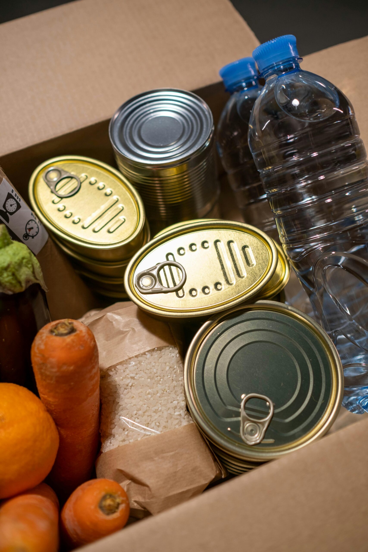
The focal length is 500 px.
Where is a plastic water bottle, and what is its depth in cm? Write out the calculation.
Pixel: (240, 147)
Endpoints: (233, 62), (253, 225)
Size in pixels = √((253 - 233)² + (225 - 62)²) = 164 px
Real size ≈ 14.0 cm
Depth = focal length · real size / size in pixels = 500 · 14.0 / 164 = 42.7 cm
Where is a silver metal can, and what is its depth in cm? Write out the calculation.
Pixel: (167, 153)
Endpoints: (149, 90), (187, 220)
Size in pixels = √((187 - 149)² + (220 - 90)²) = 135 px
Real size ≈ 10.3 cm
Depth = focal length · real size / size in pixels = 500 · 10.3 / 135 = 38.1 cm
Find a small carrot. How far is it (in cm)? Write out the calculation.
Pixel: (69, 398)
Endpoints: (64, 320), (75, 487)
Size in pixels = √((75 - 64)² + (487 - 320)²) = 167 px
Real size ≈ 9.5 cm
Depth = focal length · real size / size in pixels = 500 · 9.5 / 167 = 28.4 cm
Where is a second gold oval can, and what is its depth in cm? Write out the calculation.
Pixel: (200, 269)
Endpoints: (125, 288), (276, 250)
Size in pixels = √((276 - 125)² + (288 - 250)²) = 156 px
Real size ≈ 10.5 cm
Depth = focal length · real size / size in pixels = 500 · 10.5 / 156 = 33.7 cm
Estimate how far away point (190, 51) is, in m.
0.42
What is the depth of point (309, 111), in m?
0.35
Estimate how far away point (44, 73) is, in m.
0.41
